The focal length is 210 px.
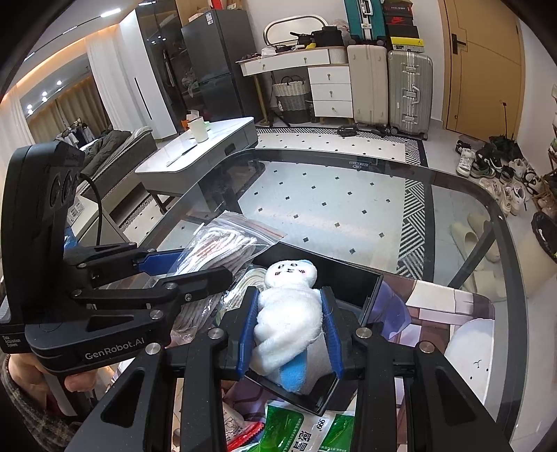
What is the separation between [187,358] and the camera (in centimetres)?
6.1

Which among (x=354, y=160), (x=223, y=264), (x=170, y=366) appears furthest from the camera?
(x=354, y=160)

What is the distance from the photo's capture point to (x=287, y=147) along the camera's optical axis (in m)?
1.496

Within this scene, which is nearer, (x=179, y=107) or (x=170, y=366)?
(x=170, y=366)

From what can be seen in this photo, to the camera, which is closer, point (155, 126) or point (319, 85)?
point (319, 85)

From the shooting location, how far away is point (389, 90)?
1.203 meters

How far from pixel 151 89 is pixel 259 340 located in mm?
3392

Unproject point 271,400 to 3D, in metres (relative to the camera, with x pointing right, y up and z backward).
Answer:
(-0.017, -0.156, -0.166)

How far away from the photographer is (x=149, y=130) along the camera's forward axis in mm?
1375

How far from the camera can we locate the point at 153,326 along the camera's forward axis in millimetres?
79

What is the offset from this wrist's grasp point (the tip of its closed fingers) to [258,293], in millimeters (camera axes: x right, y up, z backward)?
(-18, 7, 12)

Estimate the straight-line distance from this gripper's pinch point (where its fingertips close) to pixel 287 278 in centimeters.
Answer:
1.4

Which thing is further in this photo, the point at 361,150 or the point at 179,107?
the point at 179,107

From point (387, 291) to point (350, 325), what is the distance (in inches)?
6.60

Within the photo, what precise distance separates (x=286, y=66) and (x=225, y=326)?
196.9cm

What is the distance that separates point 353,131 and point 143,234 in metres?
1.706

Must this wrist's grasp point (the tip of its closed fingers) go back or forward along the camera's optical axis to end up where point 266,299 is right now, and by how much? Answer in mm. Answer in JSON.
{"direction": "back", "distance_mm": 25}

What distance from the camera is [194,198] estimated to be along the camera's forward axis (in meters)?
0.473

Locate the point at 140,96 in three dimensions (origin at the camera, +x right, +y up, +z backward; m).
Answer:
(-2.218, 2.163, -2.054)

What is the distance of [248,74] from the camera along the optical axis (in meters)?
1.523

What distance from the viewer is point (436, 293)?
0.684 ft

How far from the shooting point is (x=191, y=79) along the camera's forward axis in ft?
5.699

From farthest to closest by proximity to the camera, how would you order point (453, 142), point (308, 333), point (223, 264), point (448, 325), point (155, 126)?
1. point (155, 126)
2. point (453, 142)
3. point (448, 325)
4. point (223, 264)
5. point (308, 333)

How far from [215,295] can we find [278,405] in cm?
12.2

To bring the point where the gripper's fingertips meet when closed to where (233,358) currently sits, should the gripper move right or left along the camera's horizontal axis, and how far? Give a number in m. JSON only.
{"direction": "left", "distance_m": 0.022}

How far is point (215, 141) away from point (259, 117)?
1366mm

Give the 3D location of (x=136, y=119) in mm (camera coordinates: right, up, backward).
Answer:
(-2448, 1957, -2368)
